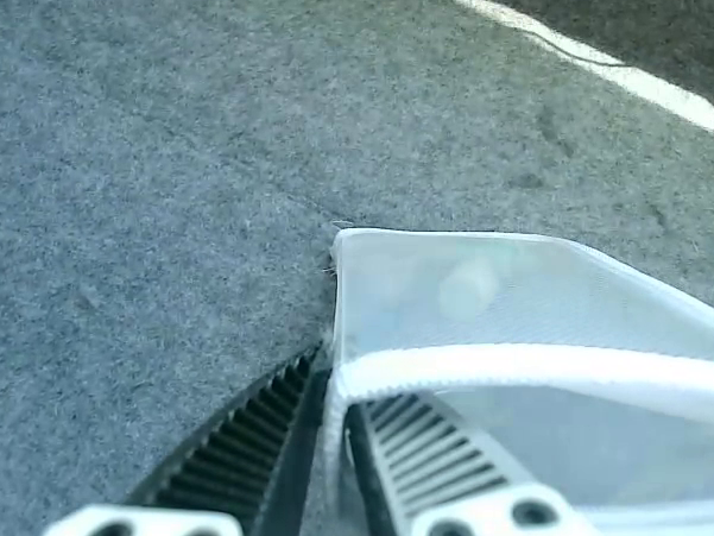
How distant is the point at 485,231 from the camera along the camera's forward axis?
306 mm

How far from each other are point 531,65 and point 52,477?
359mm

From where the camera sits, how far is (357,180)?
316 mm

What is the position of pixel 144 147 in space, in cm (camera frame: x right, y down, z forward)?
(-12.5, -7.0, 31.8)

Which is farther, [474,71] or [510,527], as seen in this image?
[474,71]

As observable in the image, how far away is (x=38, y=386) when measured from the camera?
0.266 meters

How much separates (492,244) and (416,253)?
0.143 feet

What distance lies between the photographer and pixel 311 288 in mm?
289

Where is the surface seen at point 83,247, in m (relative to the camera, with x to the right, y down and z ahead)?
(-0.148, -0.011, 0.294)

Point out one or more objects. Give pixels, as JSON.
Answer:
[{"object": "pouch", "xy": [516, 303]}]

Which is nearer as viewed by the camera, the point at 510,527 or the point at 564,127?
the point at 510,527

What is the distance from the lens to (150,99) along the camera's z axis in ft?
1.087

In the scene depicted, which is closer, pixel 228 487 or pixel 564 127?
pixel 228 487

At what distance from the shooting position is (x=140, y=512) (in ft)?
0.244

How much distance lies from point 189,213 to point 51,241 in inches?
2.91

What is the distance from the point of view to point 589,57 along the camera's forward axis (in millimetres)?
359

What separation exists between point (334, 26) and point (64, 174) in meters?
0.192

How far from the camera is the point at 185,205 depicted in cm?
30.5
